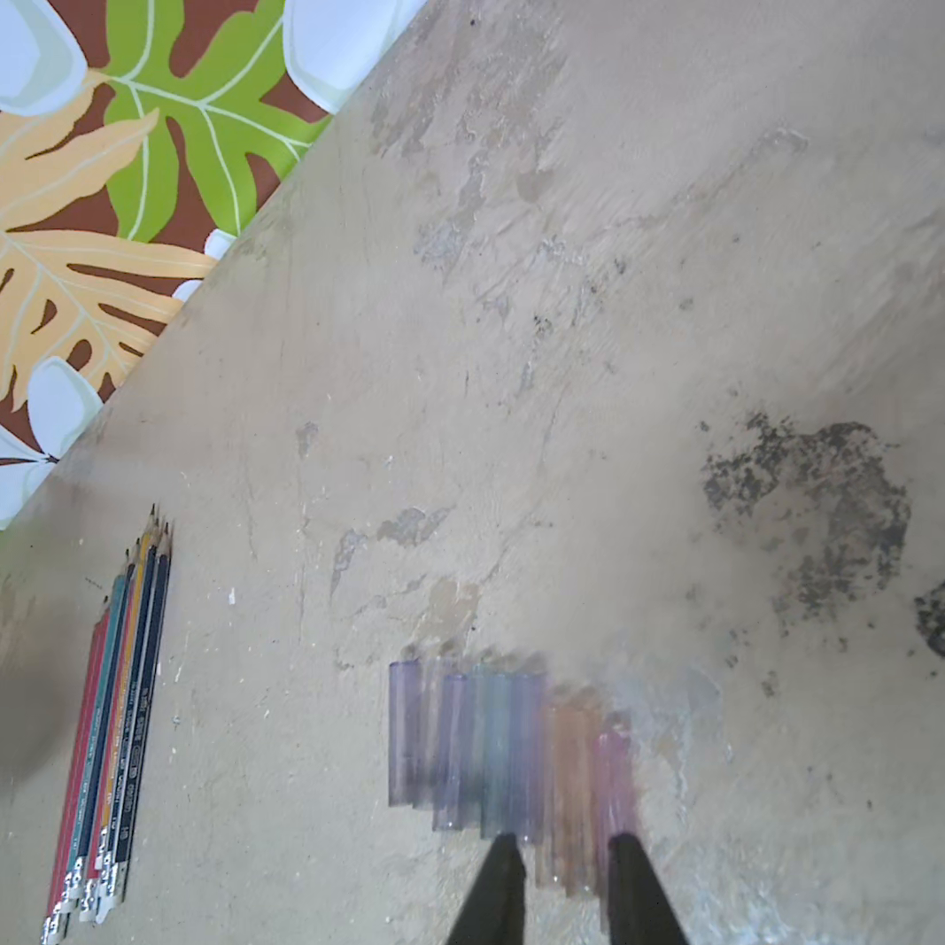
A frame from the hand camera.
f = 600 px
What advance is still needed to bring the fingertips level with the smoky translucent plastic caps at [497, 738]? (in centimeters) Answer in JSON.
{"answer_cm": 8.3}
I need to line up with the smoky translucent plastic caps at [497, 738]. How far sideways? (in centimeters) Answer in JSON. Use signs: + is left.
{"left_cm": 2.2}
